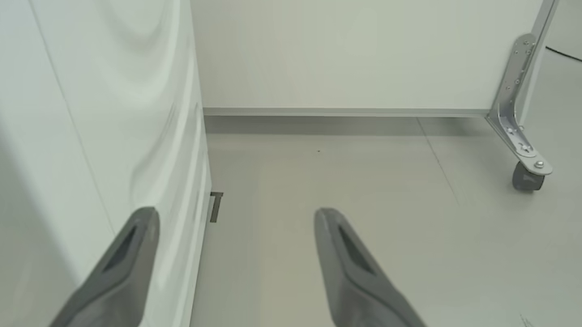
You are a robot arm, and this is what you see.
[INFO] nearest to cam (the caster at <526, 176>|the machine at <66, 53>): machine
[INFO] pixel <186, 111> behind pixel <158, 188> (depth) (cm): 12.6
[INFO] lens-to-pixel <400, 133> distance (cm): 95.7
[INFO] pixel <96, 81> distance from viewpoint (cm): 23.1
